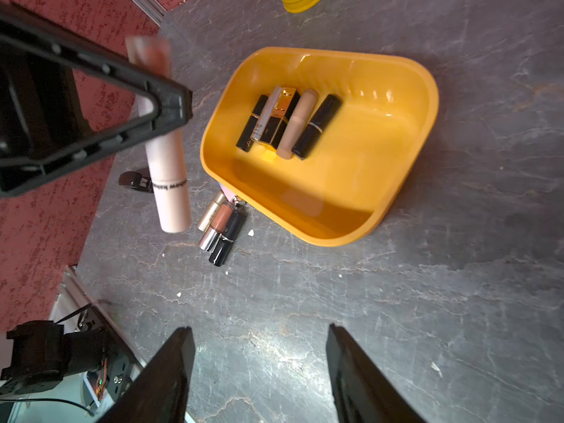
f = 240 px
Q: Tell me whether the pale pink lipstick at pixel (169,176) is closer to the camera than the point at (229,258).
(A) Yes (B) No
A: A
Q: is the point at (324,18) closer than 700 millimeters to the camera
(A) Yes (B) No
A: A
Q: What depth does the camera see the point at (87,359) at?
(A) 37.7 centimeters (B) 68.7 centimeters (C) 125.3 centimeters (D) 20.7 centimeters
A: A
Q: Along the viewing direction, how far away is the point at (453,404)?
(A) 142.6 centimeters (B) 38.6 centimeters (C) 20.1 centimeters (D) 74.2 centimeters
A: C
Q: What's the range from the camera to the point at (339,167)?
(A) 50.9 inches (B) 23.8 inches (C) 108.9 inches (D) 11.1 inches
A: D
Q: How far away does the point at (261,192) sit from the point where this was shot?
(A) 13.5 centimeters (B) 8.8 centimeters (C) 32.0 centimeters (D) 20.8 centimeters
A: C
